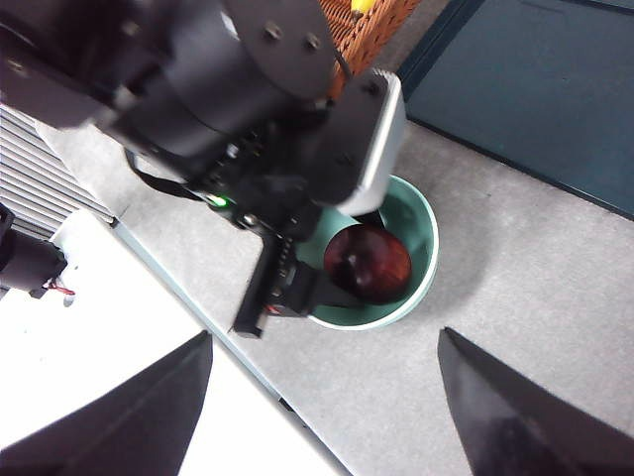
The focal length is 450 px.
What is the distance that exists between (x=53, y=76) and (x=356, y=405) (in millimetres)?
281

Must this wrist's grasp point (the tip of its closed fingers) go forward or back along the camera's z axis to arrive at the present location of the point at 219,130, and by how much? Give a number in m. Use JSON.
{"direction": "forward", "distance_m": 0.045}

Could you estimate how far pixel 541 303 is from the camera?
30.6cm

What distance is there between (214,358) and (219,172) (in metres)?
0.250

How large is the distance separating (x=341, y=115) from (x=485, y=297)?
0.644 feet

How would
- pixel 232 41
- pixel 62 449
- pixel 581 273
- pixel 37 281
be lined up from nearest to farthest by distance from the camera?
pixel 62 449 < pixel 232 41 < pixel 581 273 < pixel 37 281

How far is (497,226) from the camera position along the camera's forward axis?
0.338m

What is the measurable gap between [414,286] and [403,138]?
0.143 m

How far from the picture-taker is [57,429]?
0.248 ft

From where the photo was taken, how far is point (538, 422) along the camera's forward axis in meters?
0.076

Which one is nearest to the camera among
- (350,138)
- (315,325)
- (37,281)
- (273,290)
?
(350,138)

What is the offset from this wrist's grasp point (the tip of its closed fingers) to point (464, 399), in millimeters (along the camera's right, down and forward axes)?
(31, 8, -20)

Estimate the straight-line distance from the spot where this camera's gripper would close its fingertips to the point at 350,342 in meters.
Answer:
0.237

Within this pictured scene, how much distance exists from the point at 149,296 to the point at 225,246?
9.7cm

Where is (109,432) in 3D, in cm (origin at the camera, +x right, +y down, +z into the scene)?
(-3.6, 3.3, 7.5)

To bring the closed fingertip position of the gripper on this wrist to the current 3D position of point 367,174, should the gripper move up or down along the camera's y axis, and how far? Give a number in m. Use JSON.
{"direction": "up", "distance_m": 0.055}

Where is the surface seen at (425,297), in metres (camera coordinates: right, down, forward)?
(0.077, 0.047, 0.341)

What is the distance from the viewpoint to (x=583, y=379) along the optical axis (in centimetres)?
28.1

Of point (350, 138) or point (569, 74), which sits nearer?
point (350, 138)

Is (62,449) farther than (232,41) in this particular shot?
No

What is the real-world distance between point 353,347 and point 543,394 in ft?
0.892

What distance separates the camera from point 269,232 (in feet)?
0.788

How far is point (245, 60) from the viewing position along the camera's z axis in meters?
0.144

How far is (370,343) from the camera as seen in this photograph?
0.346 metres

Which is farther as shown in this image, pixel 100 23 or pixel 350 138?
pixel 350 138

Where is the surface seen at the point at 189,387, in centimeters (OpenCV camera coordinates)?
(-3.1, 3.5, 10.4)

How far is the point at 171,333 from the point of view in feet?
1.408
